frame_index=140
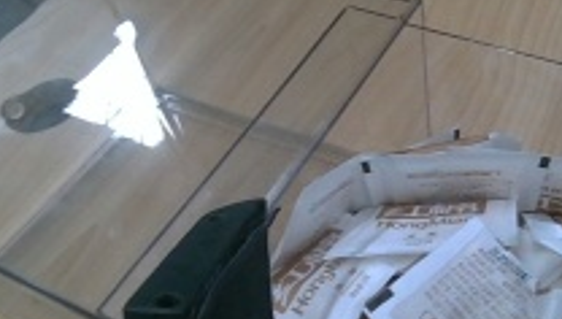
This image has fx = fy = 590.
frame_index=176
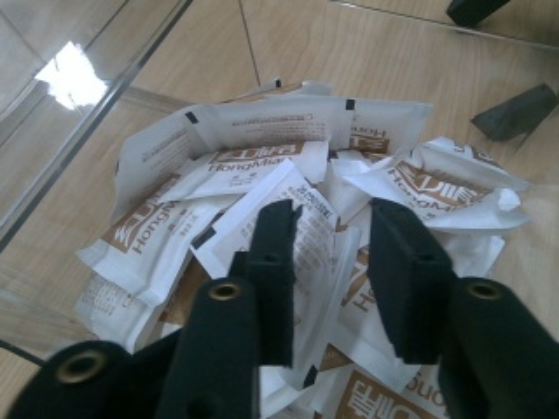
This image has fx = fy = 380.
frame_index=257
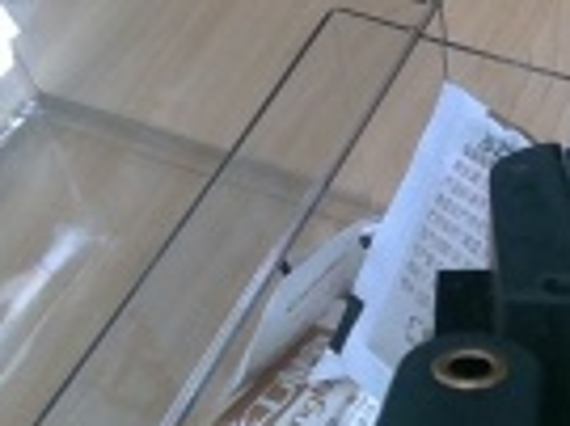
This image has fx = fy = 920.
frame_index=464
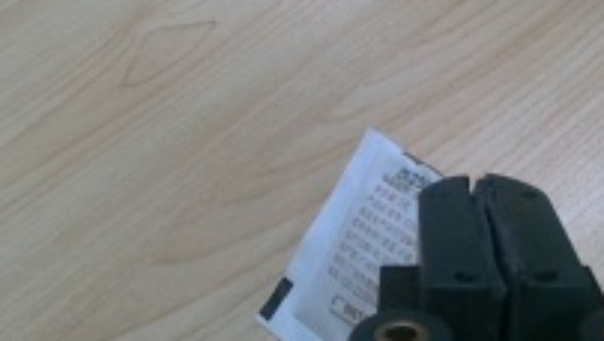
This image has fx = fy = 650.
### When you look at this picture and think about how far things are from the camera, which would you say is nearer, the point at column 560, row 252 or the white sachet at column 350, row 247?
Comparing the point at column 560, row 252 and the white sachet at column 350, row 247, the smaller distance from the camera belongs to the point at column 560, row 252.

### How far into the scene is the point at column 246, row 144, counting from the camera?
Measured from the camera, the point at column 246, row 144 is 171 mm away.

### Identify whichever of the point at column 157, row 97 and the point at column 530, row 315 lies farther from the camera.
Of the point at column 157, row 97 and the point at column 530, row 315, the camera is farther from the point at column 157, row 97.

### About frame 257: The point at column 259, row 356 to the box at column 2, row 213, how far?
The distance of the point at column 259, row 356 from the box at column 2, row 213 is about 163 mm.

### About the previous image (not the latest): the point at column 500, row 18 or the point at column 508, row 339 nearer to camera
Between the point at column 500, row 18 and the point at column 508, row 339, the one closer to the camera is the point at column 508, row 339.

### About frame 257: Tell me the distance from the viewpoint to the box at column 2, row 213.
The box at column 2, row 213 is at a depth of 363 mm.

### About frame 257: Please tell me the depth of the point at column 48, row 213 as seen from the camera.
The camera is separated from the point at column 48, row 213 by 359 mm.

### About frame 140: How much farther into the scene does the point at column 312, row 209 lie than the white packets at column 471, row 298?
The range offset of the point at column 312, row 209 beyond the white packets at column 471, row 298 is 45 mm.

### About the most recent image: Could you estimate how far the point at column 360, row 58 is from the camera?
The distance between the camera and the point at column 360, row 58 comes out to 179 mm.

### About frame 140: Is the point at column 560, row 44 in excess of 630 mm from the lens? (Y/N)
N

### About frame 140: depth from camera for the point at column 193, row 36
The z-distance from the camera to the point at column 193, row 36 is 315 mm.

